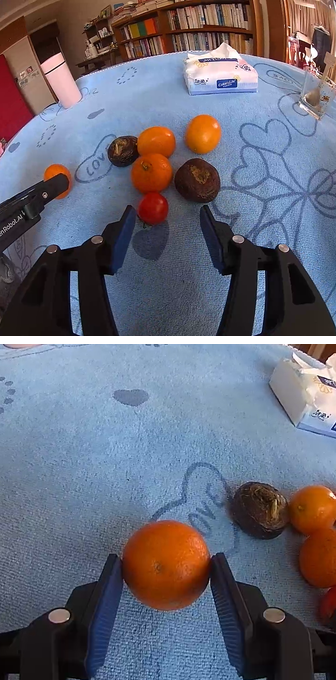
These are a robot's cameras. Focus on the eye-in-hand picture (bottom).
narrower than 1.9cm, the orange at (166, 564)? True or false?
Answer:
false
